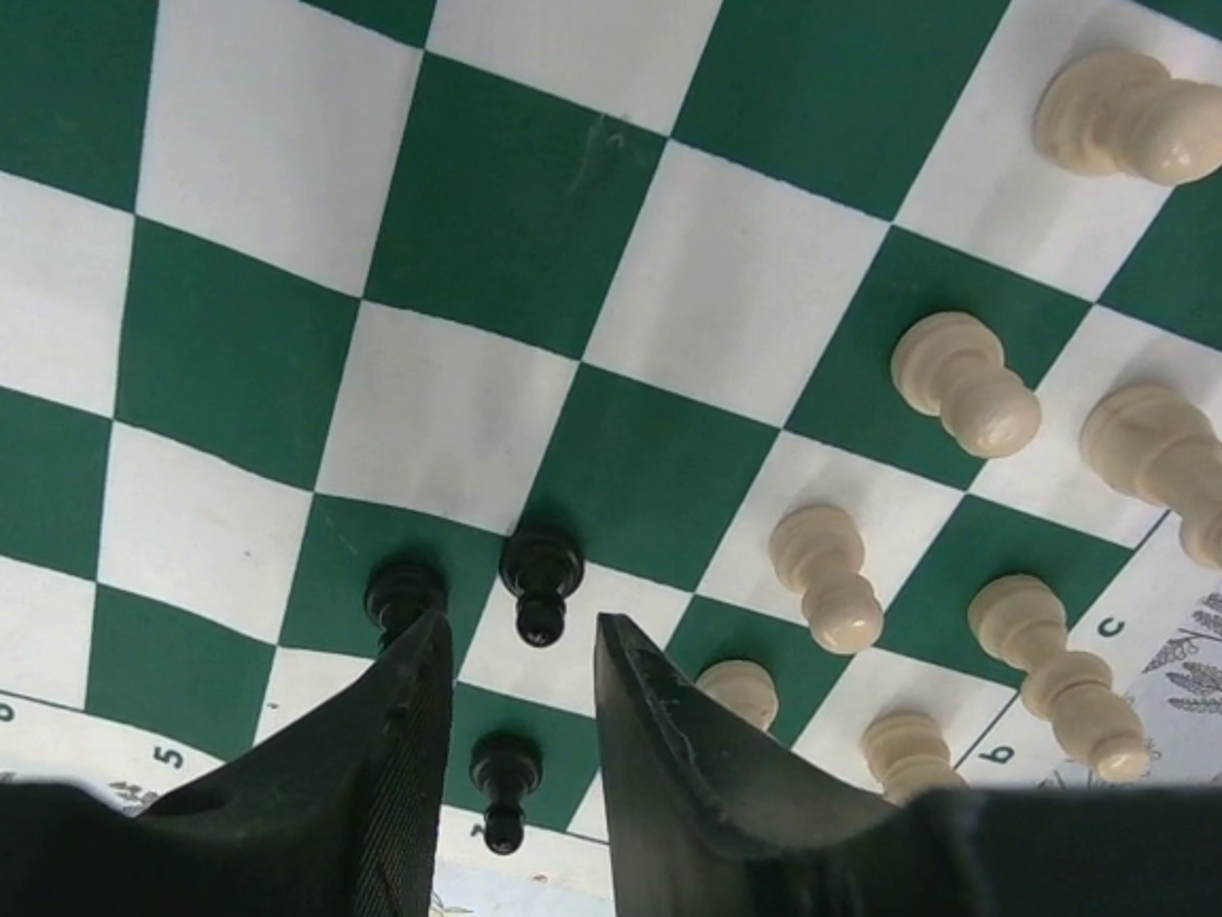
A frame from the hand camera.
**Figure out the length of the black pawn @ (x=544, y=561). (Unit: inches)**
0.8

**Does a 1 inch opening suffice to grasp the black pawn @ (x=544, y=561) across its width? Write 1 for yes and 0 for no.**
1

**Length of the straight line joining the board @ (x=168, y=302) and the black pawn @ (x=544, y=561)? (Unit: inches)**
3.0

